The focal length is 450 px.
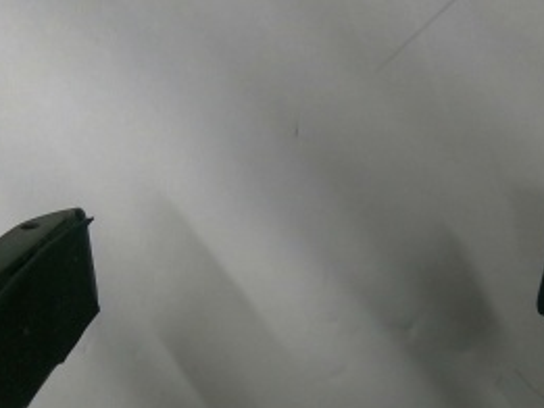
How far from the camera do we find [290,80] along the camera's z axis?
0.127 metres

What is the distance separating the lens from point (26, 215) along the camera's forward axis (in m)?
0.126

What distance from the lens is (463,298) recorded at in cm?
10.9

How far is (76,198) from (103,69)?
39 mm

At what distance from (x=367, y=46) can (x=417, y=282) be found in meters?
0.066

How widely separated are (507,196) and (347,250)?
0.043 meters

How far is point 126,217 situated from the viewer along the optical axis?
123mm

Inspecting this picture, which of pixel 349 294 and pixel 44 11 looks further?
pixel 44 11

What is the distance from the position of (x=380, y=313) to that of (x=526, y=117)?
6.4 centimetres

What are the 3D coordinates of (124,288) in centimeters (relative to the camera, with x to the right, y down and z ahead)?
(-3.9, 2.2, 11.8)

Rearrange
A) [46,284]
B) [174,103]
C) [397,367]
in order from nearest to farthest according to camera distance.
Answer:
[46,284] → [397,367] → [174,103]

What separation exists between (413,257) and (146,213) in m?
0.071

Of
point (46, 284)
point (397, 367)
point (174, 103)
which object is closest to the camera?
point (46, 284)

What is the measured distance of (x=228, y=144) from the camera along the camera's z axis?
125 millimetres

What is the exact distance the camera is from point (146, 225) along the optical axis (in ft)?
0.399

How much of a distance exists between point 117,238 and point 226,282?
0.105 ft

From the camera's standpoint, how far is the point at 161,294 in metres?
0.117

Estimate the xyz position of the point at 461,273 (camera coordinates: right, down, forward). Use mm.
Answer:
(47, 17, 110)

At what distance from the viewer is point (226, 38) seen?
13.3 centimetres

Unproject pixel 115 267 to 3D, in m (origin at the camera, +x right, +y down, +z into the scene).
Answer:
(-0.041, 0.017, 0.120)

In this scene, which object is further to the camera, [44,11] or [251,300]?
[44,11]

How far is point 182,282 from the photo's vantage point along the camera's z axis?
0.117 metres
